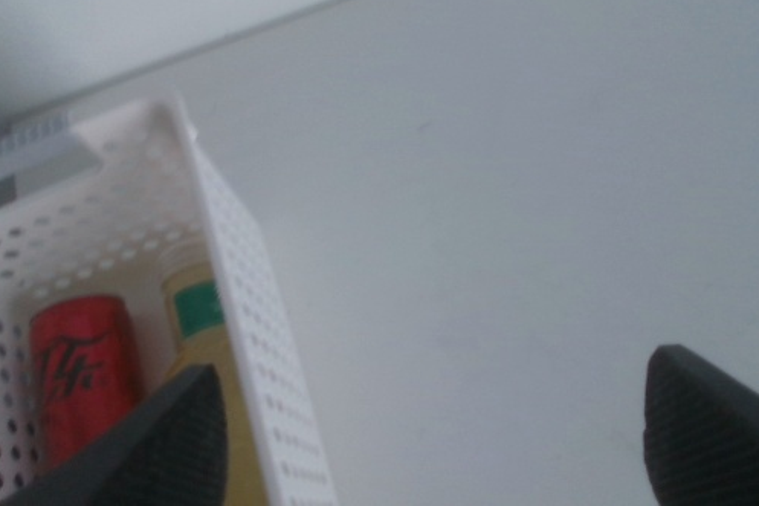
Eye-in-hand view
(1) Tool tip moves 50 cm along its heading. Still short of the red can located at 81,344 afterwards?
Solution: No.
(2) In which direction and by how much should the end effector translate sideways to align with the red can located at 81,344 (cm)? A rough figure will do. Digits only. Count left as positive.
Solution: 18
